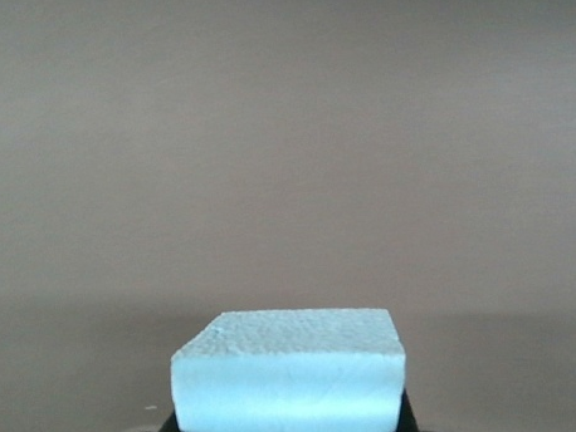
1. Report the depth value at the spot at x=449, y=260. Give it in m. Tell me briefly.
From the lens, the spot at x=449, y=260 is about 0.320m away.
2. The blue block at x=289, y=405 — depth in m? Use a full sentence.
From where the picture was taken, the blue block at x=289, y=405 is about 0.116m away.
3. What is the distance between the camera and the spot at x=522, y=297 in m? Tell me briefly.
The depth at the spot at x=522, y=297 is 0.314m.
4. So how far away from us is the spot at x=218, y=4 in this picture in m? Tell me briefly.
Measured from the camera, the spot at x=218, y=4 is 0.334m away.
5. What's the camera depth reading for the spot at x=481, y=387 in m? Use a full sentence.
The distance from the camera to the spot at x=481, y=387 is 0.321m.
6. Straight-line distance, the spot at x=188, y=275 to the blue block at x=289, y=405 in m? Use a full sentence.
The actual distance between the spot at x=188, y=275 and the blue block at x=289, y=405 is close to 0.241m.
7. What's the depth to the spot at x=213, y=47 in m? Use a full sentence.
The spot at x=213, y=47 has a depth from the camera of 0.336m.
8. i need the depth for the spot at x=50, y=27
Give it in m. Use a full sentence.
The z-distance from the camera to the spot at x=50, y=27 is 0.351m.
